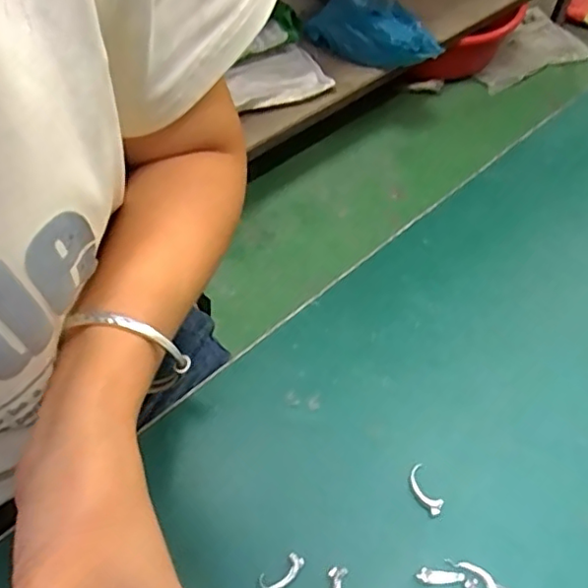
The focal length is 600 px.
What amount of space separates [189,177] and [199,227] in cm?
3.2

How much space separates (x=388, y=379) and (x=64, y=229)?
18.7 centimetres

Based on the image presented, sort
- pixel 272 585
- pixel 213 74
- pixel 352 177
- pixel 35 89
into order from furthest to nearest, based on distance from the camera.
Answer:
pixel 352 177
pixel 213 74
pixel 272 585
pixel 35 89

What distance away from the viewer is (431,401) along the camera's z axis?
32.5 centimetres

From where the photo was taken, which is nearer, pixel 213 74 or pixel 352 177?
pixel 213 74

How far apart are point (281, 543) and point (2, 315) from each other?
0.158m

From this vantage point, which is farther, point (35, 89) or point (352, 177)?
point (352, 177)

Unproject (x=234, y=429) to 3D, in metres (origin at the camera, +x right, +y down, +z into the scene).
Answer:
(-0.030, 0.070, 0.308)

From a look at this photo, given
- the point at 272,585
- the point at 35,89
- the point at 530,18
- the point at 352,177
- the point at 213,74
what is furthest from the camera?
the point at 530,18

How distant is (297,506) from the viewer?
28.8cm

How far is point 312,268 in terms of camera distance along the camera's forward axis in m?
1.291

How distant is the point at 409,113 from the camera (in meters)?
1.569

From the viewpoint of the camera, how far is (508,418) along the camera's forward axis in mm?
318

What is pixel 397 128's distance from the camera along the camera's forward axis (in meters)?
1.531

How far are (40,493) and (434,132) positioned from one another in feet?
4.847

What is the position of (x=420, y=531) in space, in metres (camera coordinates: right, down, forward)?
(0.060, 0.113, 0.285)

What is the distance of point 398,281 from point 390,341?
0.042 meters

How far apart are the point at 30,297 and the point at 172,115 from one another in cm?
12.2

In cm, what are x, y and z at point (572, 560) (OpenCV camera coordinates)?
(13.1, 12.5, 28.2)

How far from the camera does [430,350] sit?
1.118 feet

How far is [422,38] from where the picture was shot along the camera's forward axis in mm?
1274

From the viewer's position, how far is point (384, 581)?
27.1 cm

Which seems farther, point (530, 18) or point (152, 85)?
point (530, 18)
